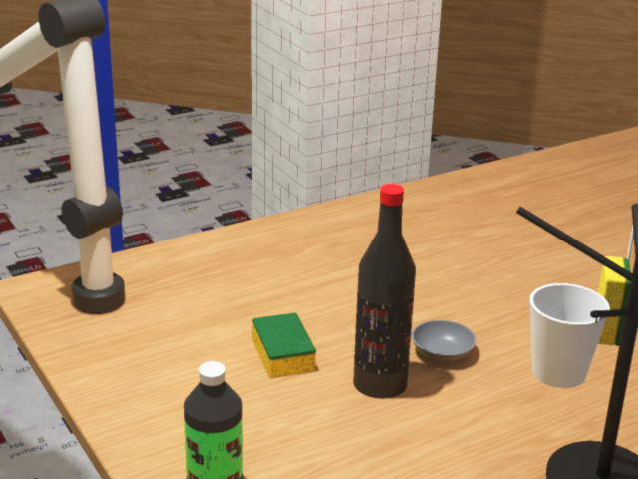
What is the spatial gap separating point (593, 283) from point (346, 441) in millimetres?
588

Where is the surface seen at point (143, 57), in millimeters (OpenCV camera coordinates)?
(-668, -690, 4238)

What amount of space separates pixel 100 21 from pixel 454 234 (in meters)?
0.749

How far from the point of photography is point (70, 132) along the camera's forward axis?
1584 mm

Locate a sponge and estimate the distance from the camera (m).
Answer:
(283, 344), 1.576 m

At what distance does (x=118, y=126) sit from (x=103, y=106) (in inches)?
55.67

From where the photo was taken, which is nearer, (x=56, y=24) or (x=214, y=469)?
(x=214, y=469)

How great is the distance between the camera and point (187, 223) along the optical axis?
344.2cm

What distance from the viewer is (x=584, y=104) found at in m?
3.932

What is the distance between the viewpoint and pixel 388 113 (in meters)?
2.494

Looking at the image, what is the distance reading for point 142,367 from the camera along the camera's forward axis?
1582 mm

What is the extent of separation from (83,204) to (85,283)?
14.1 centimetres

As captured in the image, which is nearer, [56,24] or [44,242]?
[56,24]

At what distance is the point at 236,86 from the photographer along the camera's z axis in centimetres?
420.5

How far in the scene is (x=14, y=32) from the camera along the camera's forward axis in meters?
4.313

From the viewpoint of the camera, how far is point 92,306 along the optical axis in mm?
1692

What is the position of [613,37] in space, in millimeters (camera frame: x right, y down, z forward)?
(1003, -687, 3803)

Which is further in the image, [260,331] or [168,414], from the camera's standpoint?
[260,331]
